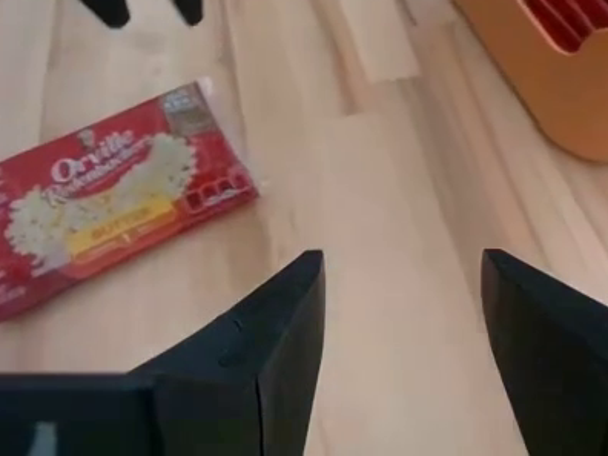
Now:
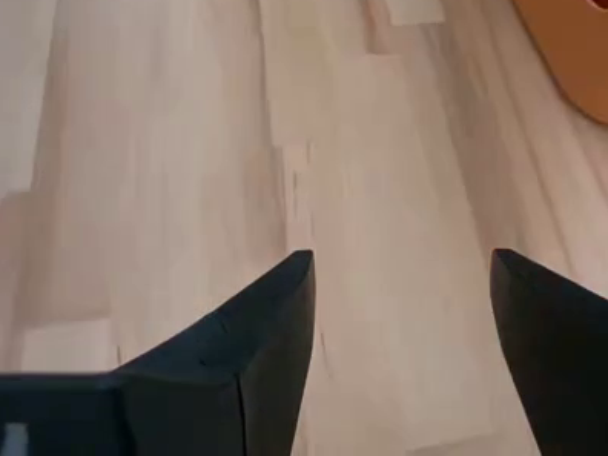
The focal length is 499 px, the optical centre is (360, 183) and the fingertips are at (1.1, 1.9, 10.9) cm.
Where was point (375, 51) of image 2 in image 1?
[352, 111]
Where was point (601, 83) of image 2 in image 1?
[578, 123]
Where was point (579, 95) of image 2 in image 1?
[560, 135]
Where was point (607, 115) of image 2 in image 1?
[589, 152]
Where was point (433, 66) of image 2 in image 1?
[412, 120]
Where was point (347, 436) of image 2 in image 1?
out of view
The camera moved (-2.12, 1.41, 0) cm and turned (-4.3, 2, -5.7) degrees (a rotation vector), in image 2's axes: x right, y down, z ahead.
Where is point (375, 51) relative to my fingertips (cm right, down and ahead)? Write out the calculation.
In image 1: (352, 111)
Lens distortion: small
Corrected for the turn = (352, 111) rotated by (4.3, -2, 5.7) degrees = (344, 71)
Shift in x = 344 - 375 = -31 px
Pixels from centre = 344 - 360 = -16 px
Depth = (focal length · move right - pixels from centre · move ahead) / shift = (499 · (-2.12) - (-16) · 0) / (-31) = (-1057.88 - 0) / (-31) = -1057.88 / (-31) = 34.1 cm
Right of the camera = (x - centre x) · depth / focal length = (375 - 360) · 34.1 / 499 = 1.0 cm
Down from the camera = (y - centre y) · depth / focal length = (51 - 183) · 34.1 / 499 = -9.0 cm
From the fingertips = (right, down, depth) - fingertips = (1.0, -9.0, 34.1) - (1.1, 1.9, 10.9) = (-0.1, -10.9, 23.2) cm
Between the fingers? no
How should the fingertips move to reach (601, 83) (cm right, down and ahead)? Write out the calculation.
In image 1: (578, 123)
Lens distortion: small
Corrected for the turn = (578, 123) rotated by (4.3, -2, 5.7) degrees = (566, 107)
Shift in x = 566 - 601 = -35 px
Pixels from centre = 566 - 360 = 206 px
Depth = (focal length · move right - pixels from centre · move ahead) / shift = (499 · (-2.12) - 206 · 0) / (-35) = (-1057.88 - 0) / (-35) = -1057.88 / (-35) = 30.2 cm
Right of the camera = (x - centre x) · depth / focal length = (601 - 360) · 30.2 / 499 = 14.6 cm
Down from the camera = (y - centre y) · depth / focal length = (83 - 183) · 30.2 / 499 = -6.1 cm
From the fingertips = (right, down, depth) - fingertips = (14.6, -6.1, 30.2) - (1.1, 1.9, 10.9) = (13.5, -8.0, 19.3) cm
Between the fingers? no
